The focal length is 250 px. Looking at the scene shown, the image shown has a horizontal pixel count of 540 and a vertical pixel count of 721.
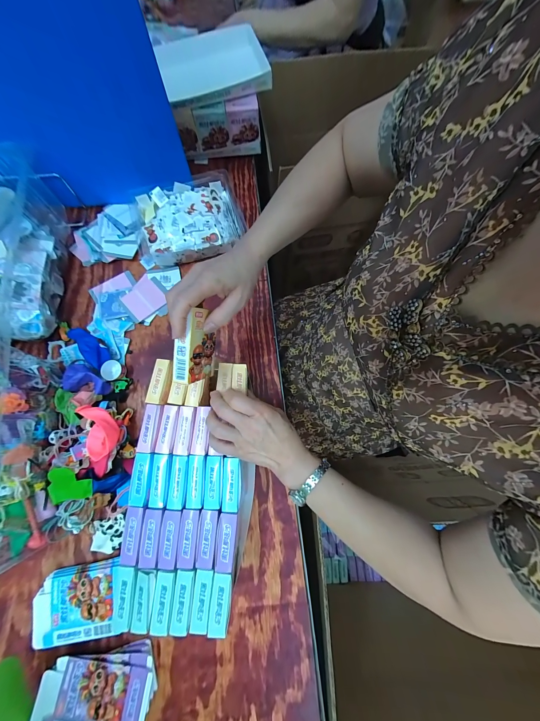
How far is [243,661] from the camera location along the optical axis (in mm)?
366

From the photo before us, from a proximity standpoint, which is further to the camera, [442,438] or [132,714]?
[132,714]

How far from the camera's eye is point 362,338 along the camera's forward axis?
0.853 ft

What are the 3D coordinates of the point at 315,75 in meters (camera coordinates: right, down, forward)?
(0.131, -0.815, 0.719)

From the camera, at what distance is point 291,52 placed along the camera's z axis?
0.733m

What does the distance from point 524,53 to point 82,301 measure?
2.133ft

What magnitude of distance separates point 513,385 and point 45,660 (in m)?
0.657

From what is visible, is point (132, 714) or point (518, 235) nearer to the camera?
point (518, 235)

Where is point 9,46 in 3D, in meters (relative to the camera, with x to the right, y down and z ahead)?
(-0.379, -0.457, 0.366)

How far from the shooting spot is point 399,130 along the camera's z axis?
0.759ft

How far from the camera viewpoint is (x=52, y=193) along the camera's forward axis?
1.708ft

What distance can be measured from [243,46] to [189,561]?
40.55 inches

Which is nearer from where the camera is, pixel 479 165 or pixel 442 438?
pixel 479 165

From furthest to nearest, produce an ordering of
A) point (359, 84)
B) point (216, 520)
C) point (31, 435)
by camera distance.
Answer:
point (359, 84) → point (31, 435) → point (216, 520)

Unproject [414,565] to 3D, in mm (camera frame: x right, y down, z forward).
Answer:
(144, 204, 251)

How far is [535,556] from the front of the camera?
0.589 feet

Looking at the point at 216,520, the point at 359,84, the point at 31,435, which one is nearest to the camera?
the point at 216,520

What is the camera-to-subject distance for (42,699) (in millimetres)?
337

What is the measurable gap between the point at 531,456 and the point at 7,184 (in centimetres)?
86.6

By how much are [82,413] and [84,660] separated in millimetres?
338

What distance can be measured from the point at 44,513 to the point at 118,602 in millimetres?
195

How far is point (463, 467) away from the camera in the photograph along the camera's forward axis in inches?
7.97

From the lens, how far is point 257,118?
1.798ft
